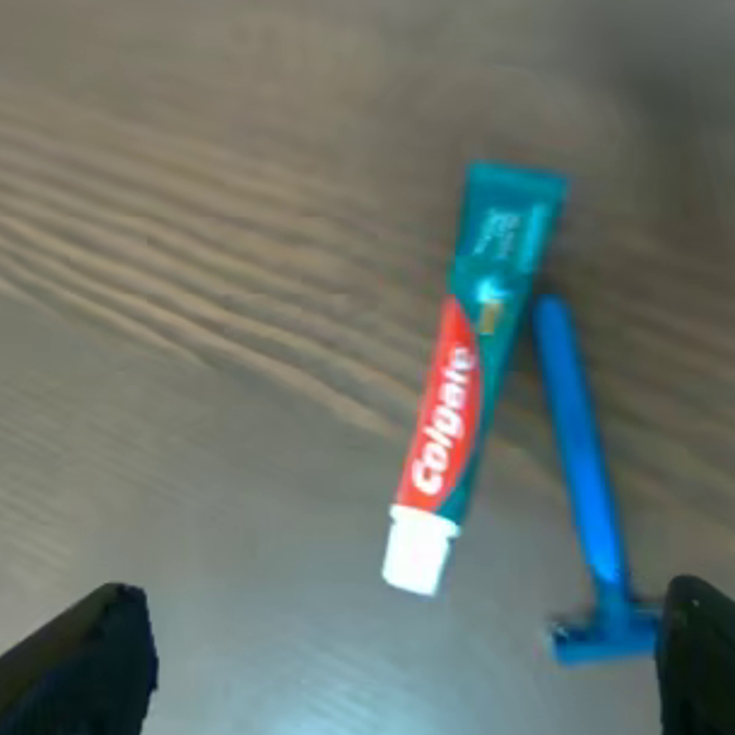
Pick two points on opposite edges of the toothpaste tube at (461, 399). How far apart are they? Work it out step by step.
Real size ≈ 14.6 cm
Edges: (413, 592), (519, 169)
Size in the image = √((519 - 413)² + (592 - 169)²) = 436 px
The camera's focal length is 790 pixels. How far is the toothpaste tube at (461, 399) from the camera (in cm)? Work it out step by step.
Depth = focal length × real size / size in the image = 790 × 14.6 / 436 = 26.5 cm
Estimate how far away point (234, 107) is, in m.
0.31
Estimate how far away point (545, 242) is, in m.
0.27
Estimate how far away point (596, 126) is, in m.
0.28
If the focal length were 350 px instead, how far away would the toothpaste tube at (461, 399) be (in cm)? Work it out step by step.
Depth = focal length × real size / size in the image = 350 × 14.6 / 436 = 11.7 cm
